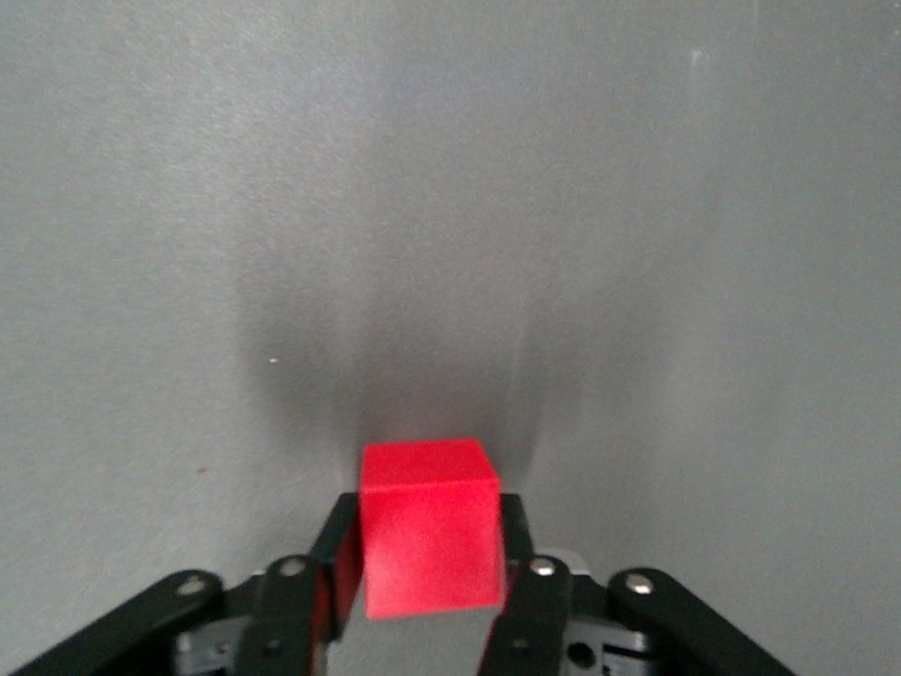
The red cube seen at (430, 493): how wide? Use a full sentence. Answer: The real width of the red cube seen at (430, 493) is roughly 3.5 centimeters.
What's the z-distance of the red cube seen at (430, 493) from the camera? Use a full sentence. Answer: The distance from the camera to the red cube seen at (430, 493) is 14.0 centimeters.
